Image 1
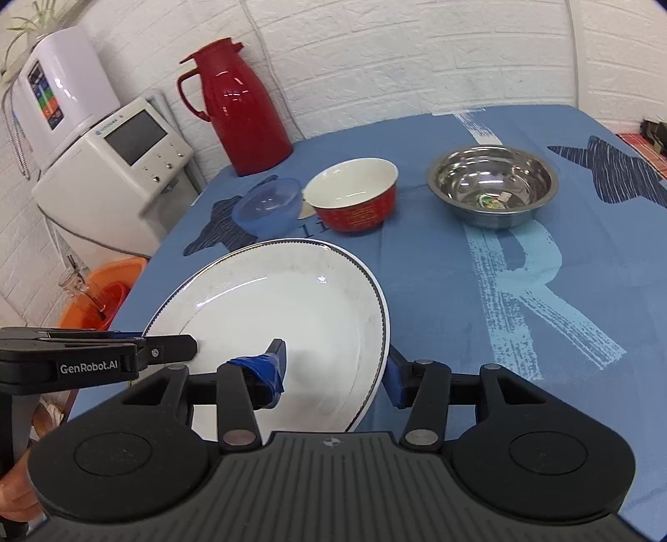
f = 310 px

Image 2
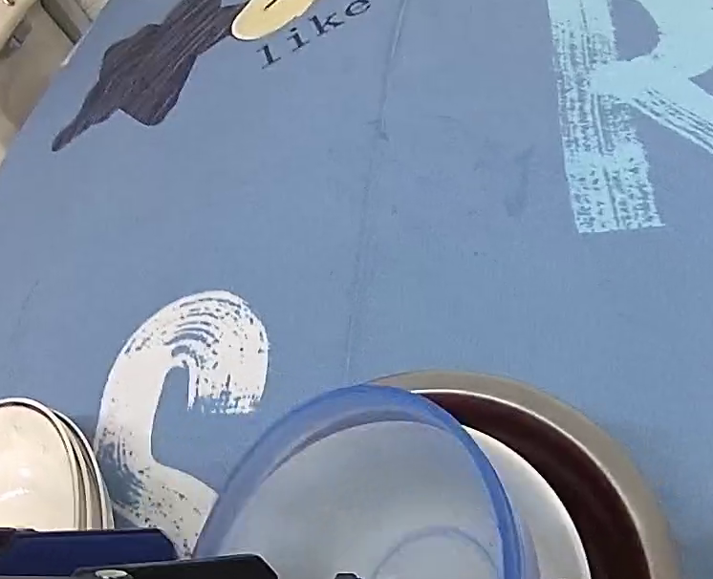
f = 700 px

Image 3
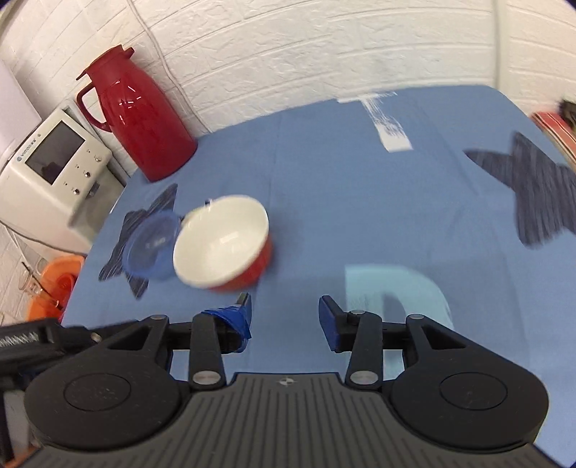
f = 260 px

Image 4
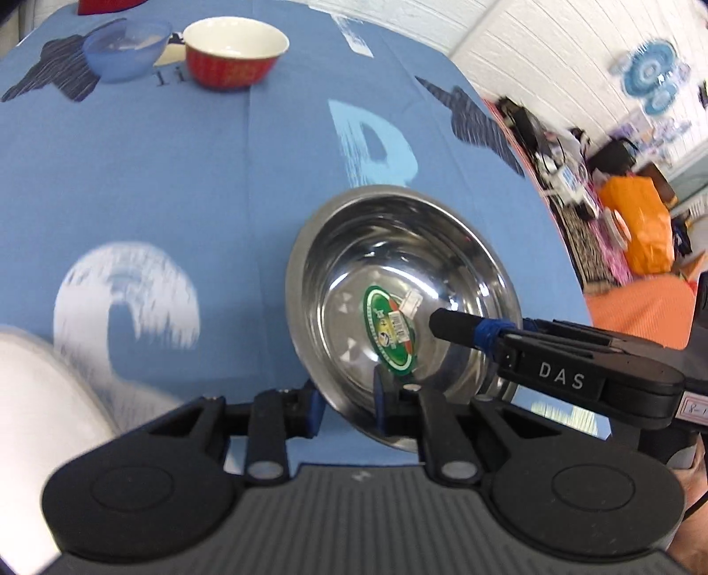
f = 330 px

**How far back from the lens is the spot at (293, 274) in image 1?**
19.8 centimeters, roughly.

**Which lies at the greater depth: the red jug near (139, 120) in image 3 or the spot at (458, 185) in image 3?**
The red jug near (139, 120) in image 3 is the more distant one.

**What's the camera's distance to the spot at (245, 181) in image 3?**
Maybe 39.7 centimeters.

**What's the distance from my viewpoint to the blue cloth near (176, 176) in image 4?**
Close to 20.9 centimeters.

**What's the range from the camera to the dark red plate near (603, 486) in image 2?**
16.4 centimeters or so.

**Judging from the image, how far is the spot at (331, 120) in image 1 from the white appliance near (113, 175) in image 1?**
roughly 49.2 centimeters

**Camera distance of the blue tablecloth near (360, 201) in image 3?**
About 30.1 centimeters from the camera.

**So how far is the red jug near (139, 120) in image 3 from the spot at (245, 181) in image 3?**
~26.3 centimeters

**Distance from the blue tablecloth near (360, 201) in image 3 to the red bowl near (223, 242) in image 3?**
It comes to 16.5 centimeters.

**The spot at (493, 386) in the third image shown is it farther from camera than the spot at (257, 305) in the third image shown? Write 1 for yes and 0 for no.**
0

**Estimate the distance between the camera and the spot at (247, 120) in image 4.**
Roughly 26.1 centimeters.

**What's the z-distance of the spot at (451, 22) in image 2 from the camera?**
Its depth is about 39.9 centimeters.

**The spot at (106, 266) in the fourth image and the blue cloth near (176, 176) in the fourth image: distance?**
Straight line: 8.7 centimeters.

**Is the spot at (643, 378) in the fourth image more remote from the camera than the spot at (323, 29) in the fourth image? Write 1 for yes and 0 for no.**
0

